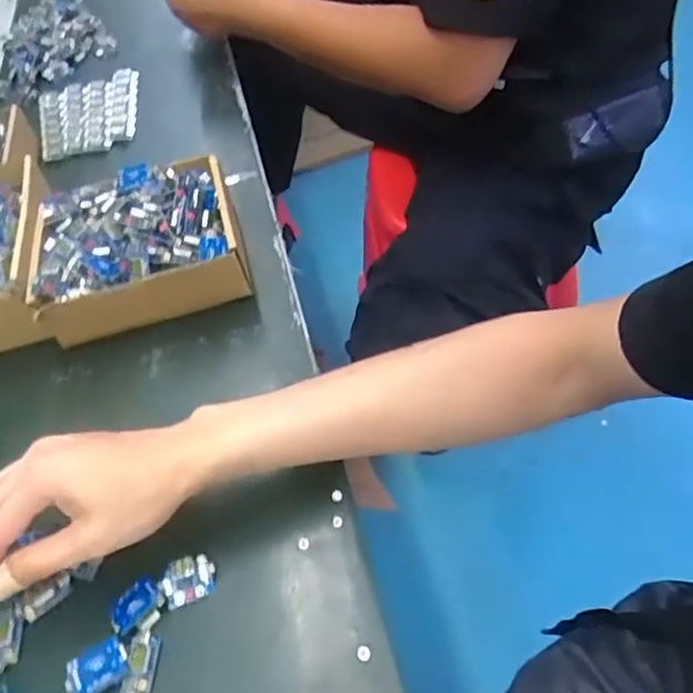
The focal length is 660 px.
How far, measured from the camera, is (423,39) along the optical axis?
657mm

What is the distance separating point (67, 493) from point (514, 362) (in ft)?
0.849

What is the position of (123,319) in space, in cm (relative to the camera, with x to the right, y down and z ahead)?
(-17.7, -2.2, 52.0)

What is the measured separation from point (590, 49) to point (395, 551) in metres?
0.702

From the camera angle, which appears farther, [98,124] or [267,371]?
[98,124]

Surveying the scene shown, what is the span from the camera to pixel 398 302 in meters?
0.722

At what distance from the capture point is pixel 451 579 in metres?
0.986

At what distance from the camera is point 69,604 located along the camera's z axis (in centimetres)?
39.9

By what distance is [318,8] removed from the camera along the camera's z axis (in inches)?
26.72

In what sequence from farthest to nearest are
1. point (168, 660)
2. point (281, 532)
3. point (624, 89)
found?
point (624, 89)
point (281, 532)
point (168, 660)

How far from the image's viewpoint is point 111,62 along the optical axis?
84.1 centimetres

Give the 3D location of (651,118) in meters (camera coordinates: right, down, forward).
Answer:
(0.355, -0.266, 0.774)

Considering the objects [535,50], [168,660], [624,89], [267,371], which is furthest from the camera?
[624,89]

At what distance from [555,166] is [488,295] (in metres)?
0.199

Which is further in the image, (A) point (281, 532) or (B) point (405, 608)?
(B) point (405, 608)

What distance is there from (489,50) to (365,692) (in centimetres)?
57.9

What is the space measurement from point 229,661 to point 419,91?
0.583m

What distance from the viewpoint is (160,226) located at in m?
0.521

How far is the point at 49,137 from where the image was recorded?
2.365ft

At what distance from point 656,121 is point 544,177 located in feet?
0.490

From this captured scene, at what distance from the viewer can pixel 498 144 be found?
0.755 m

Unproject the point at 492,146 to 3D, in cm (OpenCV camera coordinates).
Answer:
(16.7, -23.0, 75.5)

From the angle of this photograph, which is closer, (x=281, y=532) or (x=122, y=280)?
(x=281, y=532)
